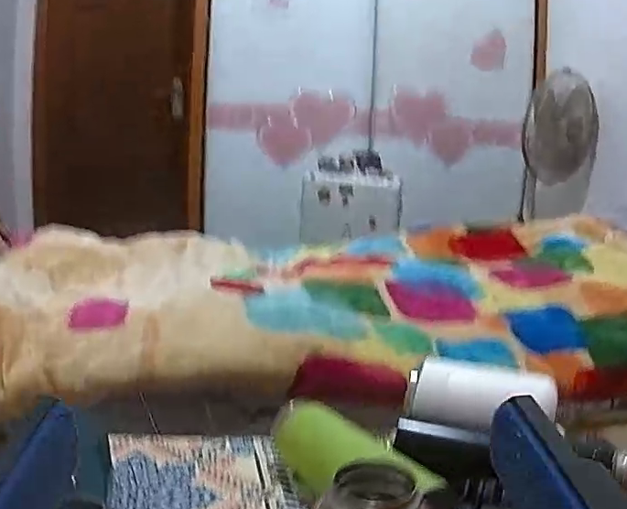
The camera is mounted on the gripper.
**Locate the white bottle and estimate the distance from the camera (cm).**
x=478, y=396, 47.9 cm

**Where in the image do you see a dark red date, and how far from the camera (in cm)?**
I don't see a dark red date.

